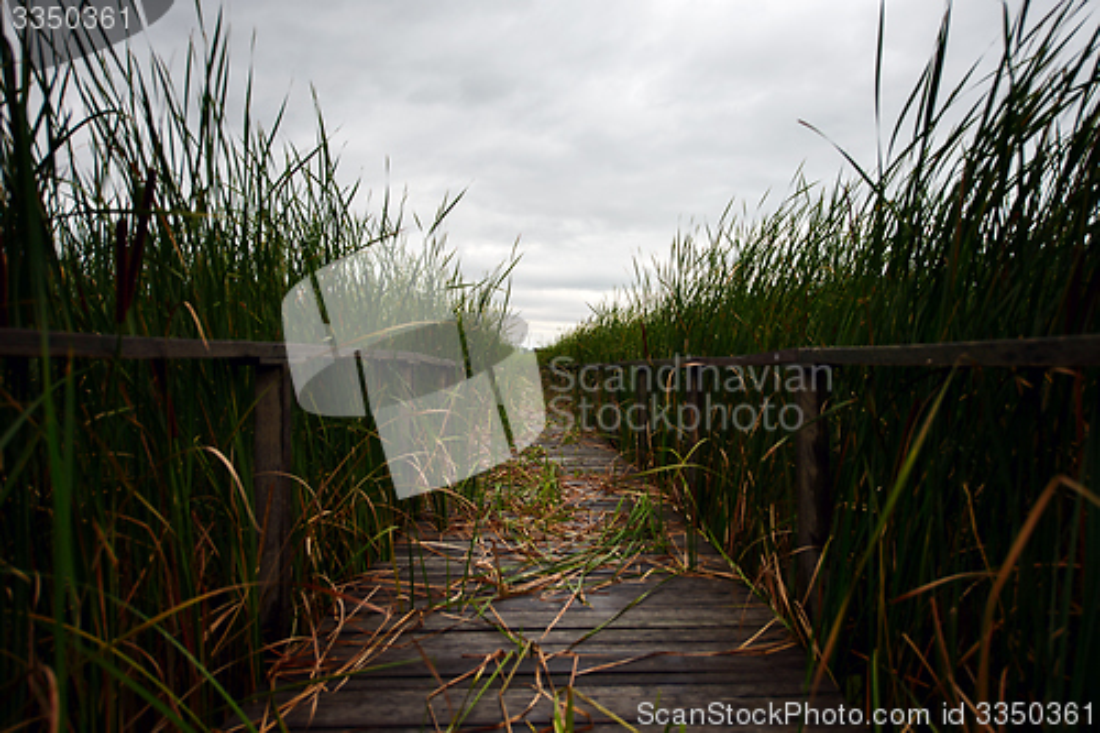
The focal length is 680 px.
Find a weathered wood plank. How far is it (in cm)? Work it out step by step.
Location: (273, 498)
Opposite edges: (271, 366), (276, 639)
Size in pixels = √((276 − 271)² + (639 − 366)²) = 273 px
True size ≈ 80.0 cm
Distance from the camera = focal length × true size ÷ size in pixels = 680 × 80.0 ÷ 273 = 199.3 cm
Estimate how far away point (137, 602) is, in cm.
158.3
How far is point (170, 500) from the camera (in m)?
1.612
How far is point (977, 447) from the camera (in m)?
1.599
